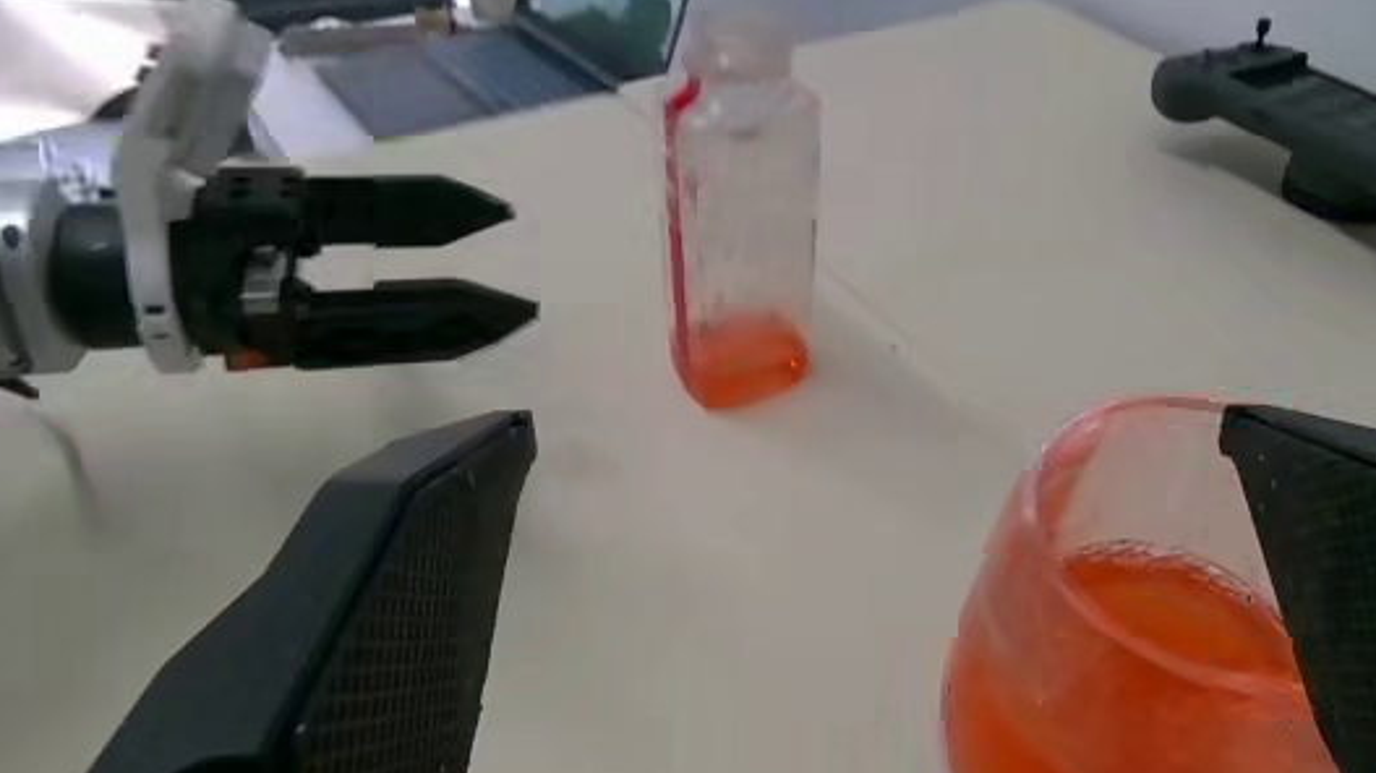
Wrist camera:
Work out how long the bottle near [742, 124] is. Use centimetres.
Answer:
15.9 cm
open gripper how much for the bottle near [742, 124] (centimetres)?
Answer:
5.8 cm
